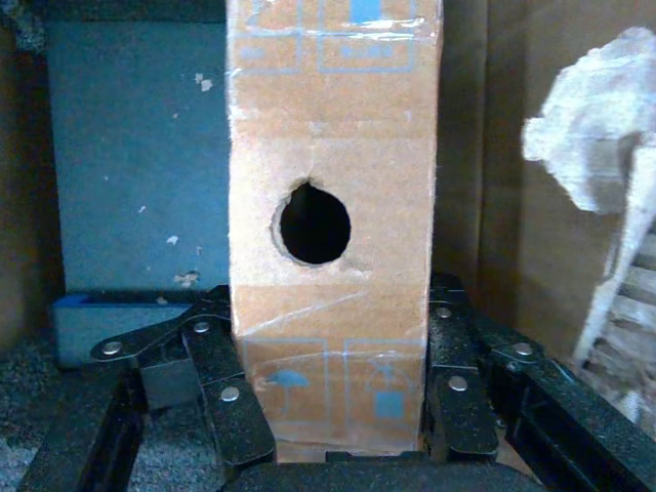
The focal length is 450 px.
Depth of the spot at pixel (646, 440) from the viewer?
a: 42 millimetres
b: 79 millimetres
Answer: b
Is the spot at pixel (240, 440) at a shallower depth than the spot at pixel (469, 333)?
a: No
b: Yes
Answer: b
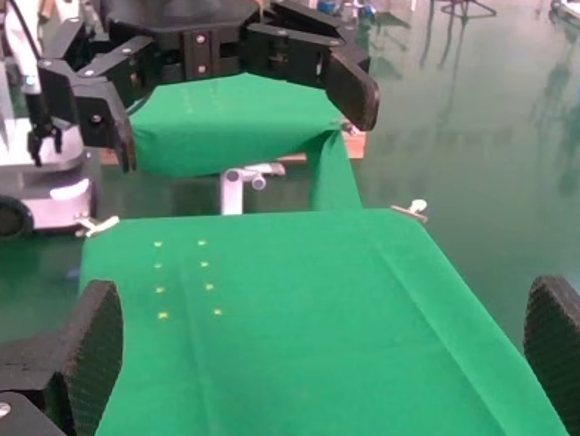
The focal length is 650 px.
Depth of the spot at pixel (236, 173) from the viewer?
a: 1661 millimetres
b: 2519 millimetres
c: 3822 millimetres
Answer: a
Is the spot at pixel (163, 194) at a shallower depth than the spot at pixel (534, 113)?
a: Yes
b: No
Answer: a
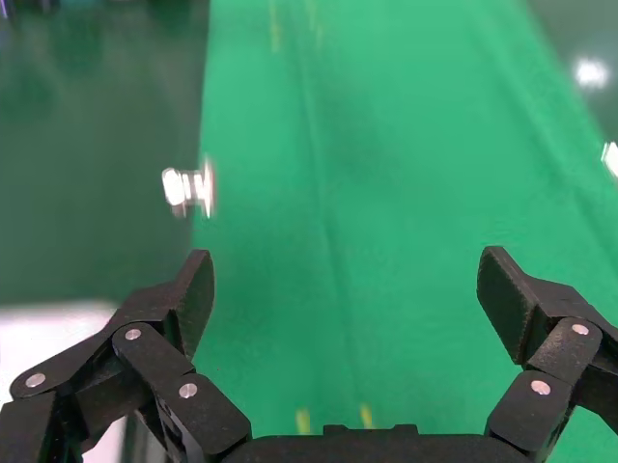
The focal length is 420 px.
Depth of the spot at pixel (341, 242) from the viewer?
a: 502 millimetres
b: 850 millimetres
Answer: a
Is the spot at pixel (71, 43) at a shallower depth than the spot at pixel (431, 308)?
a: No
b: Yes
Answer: a
